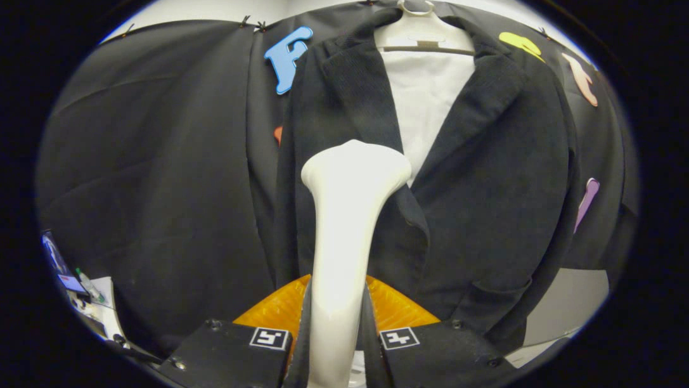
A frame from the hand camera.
**Question:** Guess how far the spot at pixel 355,281 is from the lens.
**Answer:** 110mm

**Question:** Tell which is farther away: the white shirt near 426,104 or the spot at pixel 458,100.
**Answer:** the white shirt near 426,104

**Question:** Judging from the image, how far is the spot at pixel 458,100 from the white shirt near 426,104?
**Answer:** 37mm

**Question:** Find the distance between the spot at pixel 480,280 and the camera.
**Answer:** 176mm

**Question:** Quick one: depth of the spot at pixel 476,218?
**Answer:** 180mm

**Question:** Looking at this photo, what's the depth of the spot at pixel 405,199?
**Answer:** 191mm

**Question:** Quick check: how far is the spot at pixel 208,138 from the spot at pixel 397,317?
**Answer:** 841mm

